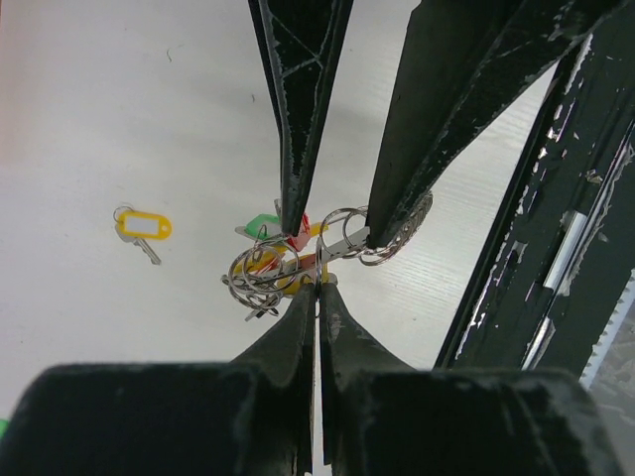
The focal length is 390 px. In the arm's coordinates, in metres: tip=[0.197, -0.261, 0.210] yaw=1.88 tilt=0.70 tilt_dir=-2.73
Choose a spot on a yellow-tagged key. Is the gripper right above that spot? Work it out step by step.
Yellow-tagged key: pixel (135, 223)
Spot straight below the gripper: (338, 219)
Gap right in the image ≈ -0.183 m
Gap up in the image ≈ -0.005 m
Image right, in the arm's axes = (cos(yaw), sin(yaw)) = (cos(1.88), sin(1.88)) = (-0.304, 0.953)
Image up, in the arm's axes = (-sin(yaw), cos(yaw)) = (-0.953, -0.304)
Move = gap right * image right + gap up * image up = -0.183 * (-0.304, 0.953) + (-0.005) * (-0.953, -0.304) = (0.060, -0.173) m
Target = tip + move = (0.197, -0.261) + (0.060, -0.173) = (0.257, -0.434) m
Distance to move = sqrt(0.060^2 + (-0.173)^2) = 0.183 m
Lined up (within 0.02 m)? 0.183 >= 0.02, so no
